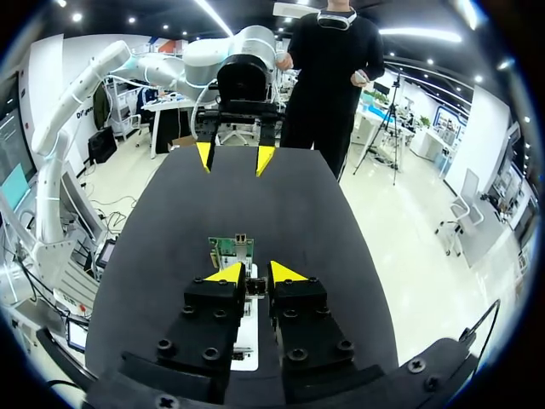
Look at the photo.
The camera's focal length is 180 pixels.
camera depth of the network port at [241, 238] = 0.24 m
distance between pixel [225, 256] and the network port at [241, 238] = 0.06 m
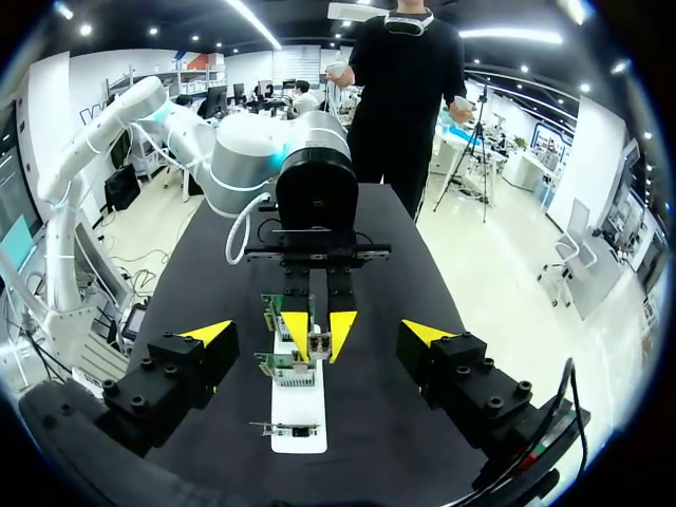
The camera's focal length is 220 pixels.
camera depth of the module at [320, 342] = 0.14 m
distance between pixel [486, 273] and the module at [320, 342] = 1.94 m
